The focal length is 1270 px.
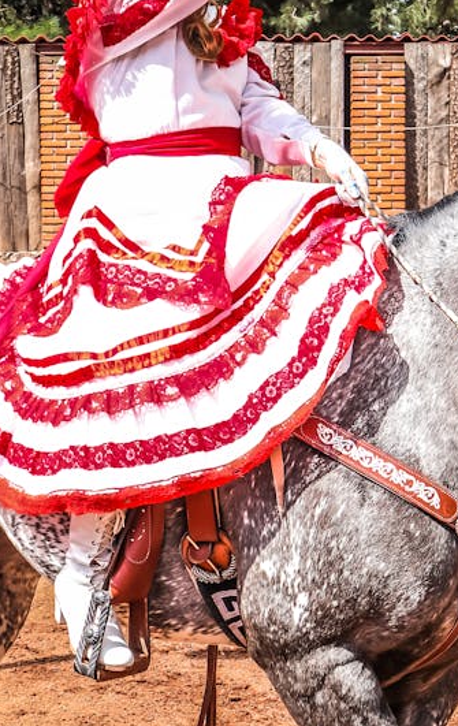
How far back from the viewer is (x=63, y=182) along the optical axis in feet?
12.0

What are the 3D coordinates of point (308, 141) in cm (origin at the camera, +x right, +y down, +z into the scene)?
(20, -57, 326)

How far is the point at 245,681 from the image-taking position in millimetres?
6010

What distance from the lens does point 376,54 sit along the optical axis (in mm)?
11490

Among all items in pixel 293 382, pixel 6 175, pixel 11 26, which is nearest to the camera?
pixel 293 382

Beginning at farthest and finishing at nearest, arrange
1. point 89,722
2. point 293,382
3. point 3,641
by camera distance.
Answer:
point 89,722, point 3,641, point 293,382

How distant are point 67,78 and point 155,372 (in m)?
0.99

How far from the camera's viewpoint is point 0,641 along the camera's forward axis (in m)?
4.11

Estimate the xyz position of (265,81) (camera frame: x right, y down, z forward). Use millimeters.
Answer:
(103, -776, 3517)

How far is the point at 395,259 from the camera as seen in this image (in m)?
3.05

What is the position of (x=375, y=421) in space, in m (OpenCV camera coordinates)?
(0.33, 0.13, 2.90)

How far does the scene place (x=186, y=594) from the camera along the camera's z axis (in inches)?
128

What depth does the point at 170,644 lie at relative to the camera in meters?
6.68

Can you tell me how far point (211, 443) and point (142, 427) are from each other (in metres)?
0.17

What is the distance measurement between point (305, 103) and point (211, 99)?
8.51 meters

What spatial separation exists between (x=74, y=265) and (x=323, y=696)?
1185mm

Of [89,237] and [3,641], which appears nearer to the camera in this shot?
[89,237]

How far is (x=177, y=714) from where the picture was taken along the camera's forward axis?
559 cm

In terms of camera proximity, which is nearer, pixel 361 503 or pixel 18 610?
pixel 361 503

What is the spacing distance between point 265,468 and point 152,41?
1121 millimetres

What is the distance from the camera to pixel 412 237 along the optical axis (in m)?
3.12

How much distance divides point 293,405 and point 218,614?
27.5 inches

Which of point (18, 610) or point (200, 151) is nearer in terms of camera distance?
point (200, 151)
